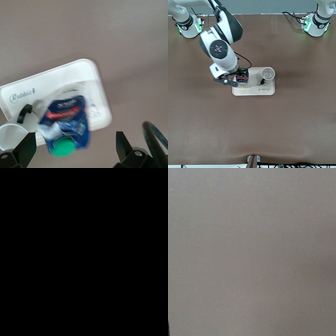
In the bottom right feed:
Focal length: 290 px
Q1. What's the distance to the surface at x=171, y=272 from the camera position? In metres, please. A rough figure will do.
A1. 0.67

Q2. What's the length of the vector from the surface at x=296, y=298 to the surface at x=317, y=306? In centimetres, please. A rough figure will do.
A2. 5

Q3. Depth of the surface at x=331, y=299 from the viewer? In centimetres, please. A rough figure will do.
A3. 64

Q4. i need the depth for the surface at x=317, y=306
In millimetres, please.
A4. 651

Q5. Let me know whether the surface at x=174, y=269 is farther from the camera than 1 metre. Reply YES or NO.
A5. NO.

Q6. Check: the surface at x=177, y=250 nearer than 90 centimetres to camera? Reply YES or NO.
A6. YES.

